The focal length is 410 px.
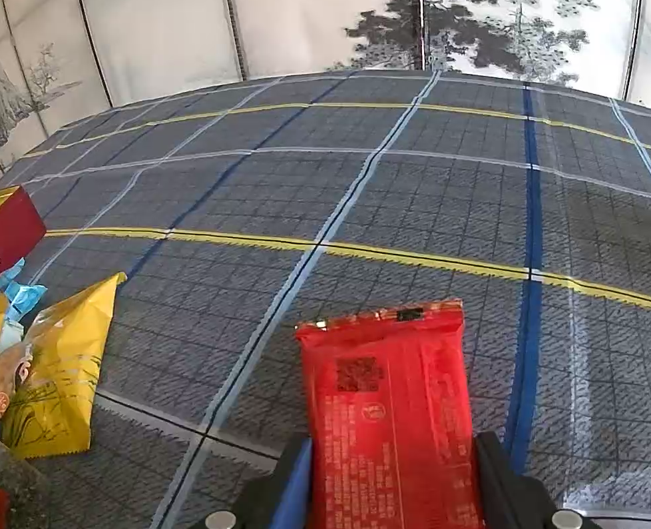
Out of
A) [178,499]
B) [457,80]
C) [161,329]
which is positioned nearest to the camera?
[178,499]

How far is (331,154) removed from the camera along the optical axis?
0.289 metres

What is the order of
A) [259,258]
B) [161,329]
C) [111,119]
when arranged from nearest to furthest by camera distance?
[161,329], [259,258], [111,119]

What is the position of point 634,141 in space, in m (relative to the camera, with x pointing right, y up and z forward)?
(0.265, 0.125, 0.277)

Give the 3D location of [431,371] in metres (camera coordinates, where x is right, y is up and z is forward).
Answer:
(0.033, -0.033, 0.120)

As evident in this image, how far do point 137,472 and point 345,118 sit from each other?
0.310 metres

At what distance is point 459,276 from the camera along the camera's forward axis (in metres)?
0.174

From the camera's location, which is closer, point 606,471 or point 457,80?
point 606,471

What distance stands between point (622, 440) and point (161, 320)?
199mm

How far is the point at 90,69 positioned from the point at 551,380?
4.871ft

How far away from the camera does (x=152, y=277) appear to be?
0.213 metres

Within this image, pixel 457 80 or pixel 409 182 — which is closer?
pixel 409 182

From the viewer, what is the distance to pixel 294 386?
0.474ft

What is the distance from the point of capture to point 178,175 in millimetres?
314

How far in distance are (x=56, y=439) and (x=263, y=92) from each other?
43.4 centimetres

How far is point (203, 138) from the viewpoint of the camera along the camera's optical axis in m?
0.376

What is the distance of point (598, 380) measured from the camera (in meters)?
0.120

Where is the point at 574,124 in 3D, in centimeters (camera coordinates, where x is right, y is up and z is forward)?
(21.4, 13.6, 30.3)

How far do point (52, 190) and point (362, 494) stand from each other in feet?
1.532

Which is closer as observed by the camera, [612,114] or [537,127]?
[537,127]

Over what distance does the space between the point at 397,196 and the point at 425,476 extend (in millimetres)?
166

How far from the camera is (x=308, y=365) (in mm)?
132

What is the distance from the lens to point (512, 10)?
69.8 centimetres
